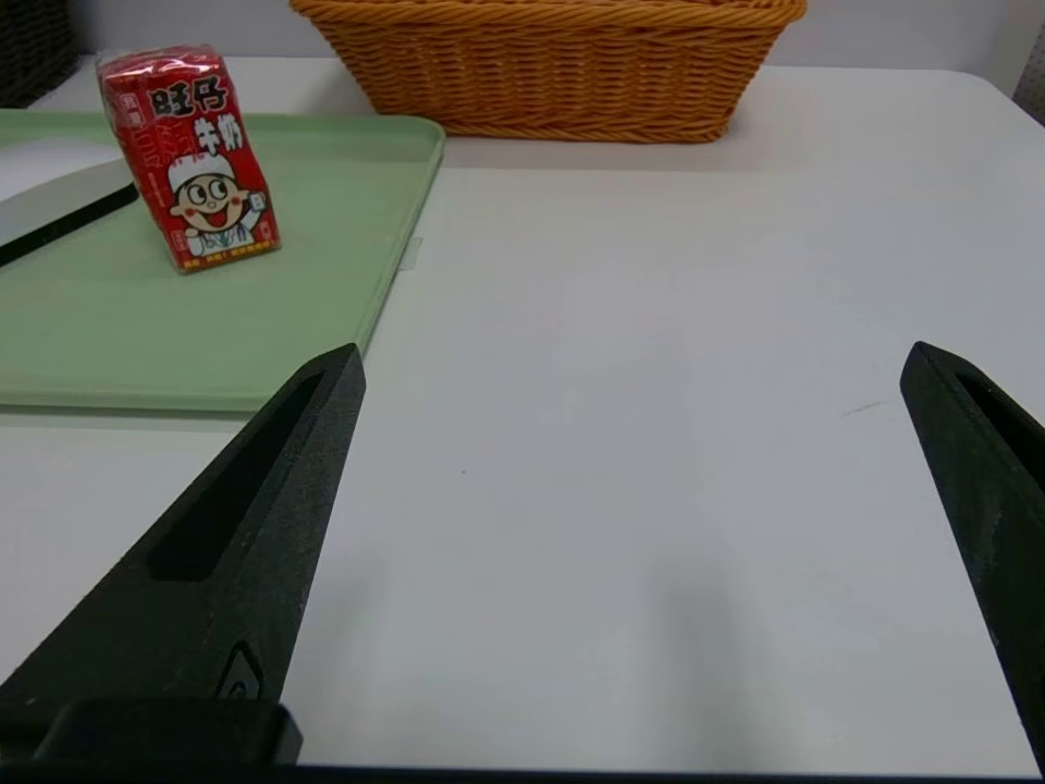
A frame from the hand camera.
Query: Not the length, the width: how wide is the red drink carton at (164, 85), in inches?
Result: 1.9 inches
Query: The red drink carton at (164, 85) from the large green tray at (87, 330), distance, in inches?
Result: 4.3 inches
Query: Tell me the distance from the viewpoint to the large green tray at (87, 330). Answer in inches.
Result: 11.8 inches
